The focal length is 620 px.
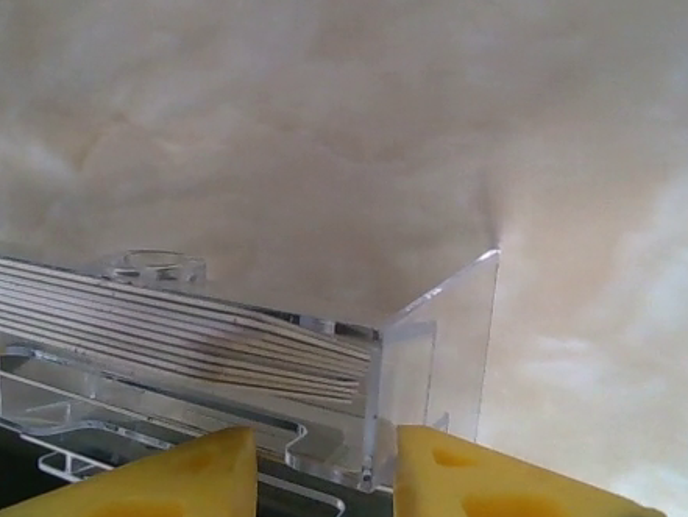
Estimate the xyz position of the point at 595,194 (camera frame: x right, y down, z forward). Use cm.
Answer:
(6.4, -1.6, 15.8)

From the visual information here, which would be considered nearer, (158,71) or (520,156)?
(520,156)

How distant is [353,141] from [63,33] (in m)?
0.12

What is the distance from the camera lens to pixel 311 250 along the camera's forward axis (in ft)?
0.62

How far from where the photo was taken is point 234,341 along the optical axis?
0.281ft

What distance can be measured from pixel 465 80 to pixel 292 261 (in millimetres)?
75

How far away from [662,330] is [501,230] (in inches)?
1.81

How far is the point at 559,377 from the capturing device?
0.17 metres

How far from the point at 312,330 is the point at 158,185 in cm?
14.1

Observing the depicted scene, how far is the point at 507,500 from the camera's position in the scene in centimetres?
7.3

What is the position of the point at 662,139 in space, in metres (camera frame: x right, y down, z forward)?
(0.078, -0.029, 0.151)

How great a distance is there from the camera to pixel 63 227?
0.23m

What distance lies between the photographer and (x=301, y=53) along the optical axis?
0.18 meters

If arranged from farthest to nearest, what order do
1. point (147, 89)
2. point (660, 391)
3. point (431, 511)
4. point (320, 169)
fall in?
point (147, 89)
point (320, 169)
point (660, 391)
point (431, 511)

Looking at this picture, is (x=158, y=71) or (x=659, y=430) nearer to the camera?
(x=659, y=430)

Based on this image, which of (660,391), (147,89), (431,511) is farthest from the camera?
(147,89)

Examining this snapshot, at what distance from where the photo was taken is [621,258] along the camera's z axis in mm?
158

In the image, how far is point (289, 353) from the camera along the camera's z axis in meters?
0.09

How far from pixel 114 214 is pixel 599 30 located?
0.543 feet

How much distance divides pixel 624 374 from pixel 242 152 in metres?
0.13

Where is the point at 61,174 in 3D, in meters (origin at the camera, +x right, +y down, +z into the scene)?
(-0.106, -0.032, 0.225)

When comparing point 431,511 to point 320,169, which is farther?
point 320,169

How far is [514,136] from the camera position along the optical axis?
0.16 metres
